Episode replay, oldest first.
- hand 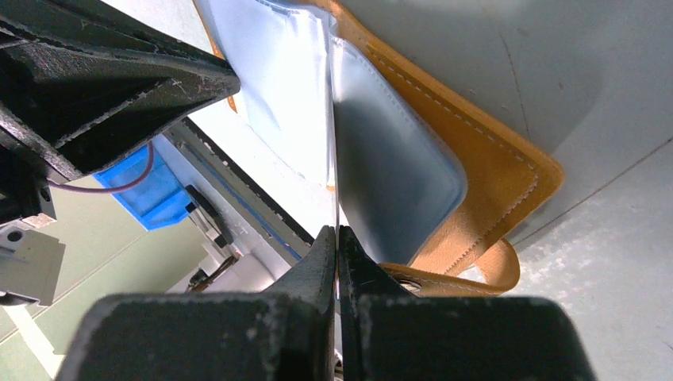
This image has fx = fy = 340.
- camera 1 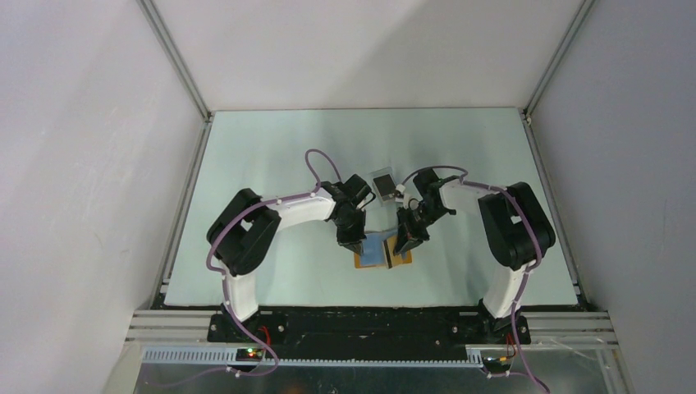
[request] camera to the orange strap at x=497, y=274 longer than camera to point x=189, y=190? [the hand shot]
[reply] No.
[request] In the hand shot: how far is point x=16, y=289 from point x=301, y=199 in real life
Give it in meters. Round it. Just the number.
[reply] 0.74
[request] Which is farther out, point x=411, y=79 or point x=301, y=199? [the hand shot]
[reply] point x=301, y=199
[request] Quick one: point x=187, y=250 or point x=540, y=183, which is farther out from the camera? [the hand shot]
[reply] point x=187, y=250
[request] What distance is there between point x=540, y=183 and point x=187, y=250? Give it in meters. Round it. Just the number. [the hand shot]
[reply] 2.02
